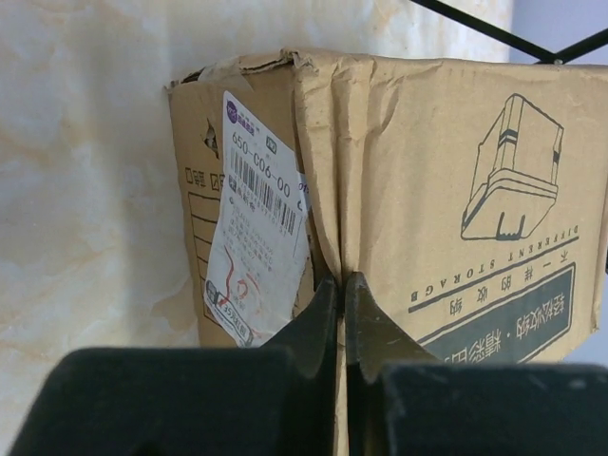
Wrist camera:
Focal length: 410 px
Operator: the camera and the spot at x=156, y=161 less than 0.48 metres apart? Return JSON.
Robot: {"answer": true}
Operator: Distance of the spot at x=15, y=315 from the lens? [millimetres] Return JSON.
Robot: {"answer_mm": 182}
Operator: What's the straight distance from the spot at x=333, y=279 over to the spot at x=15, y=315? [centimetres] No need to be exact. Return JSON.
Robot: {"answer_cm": 14}
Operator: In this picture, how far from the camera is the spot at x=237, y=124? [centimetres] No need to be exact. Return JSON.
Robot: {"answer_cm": 16}
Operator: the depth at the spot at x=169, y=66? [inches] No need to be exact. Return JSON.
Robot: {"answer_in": 9}
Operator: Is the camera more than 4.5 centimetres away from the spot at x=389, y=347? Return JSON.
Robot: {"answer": true}
